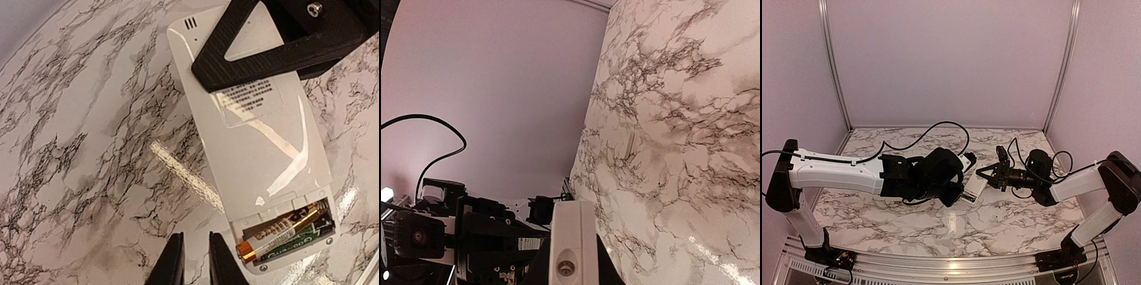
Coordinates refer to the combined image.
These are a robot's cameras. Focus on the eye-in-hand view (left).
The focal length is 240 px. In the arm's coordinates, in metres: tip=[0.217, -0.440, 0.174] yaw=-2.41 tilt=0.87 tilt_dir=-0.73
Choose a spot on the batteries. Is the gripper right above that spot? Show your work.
Batteries: pixel (287, 233)
Going straight down, the gripper lands at: (217, 232)
Offset right in the image ≈ 0.041 m
Offset up in the image ≈ 0.001 m
Image right, in the arm's axes = (cos(yaw), sin(yaw)) = (cos(-2.41), sin(-2.41)) = (-0.744, -0.668)
Image up, in the arm's axes = (-sin(yaw), cos(yaw)) = (0.668, -0.744)
Move = offset right × image right + offset up × image up = 0.041 × (-0.744, -0.668) + 0.001 × (0.668, -0.744) = (-0.030, -0.028) m
Goal = tip + move = (0.217, -0.440) + (-0.030, -0.028) = (0.187, -0.468) m
Distance to move = √((-0.030)² + (-0.028)²) = 0.041 m
Lined up (within 0.02 m)? 0.041 ≥ 0.02, so no
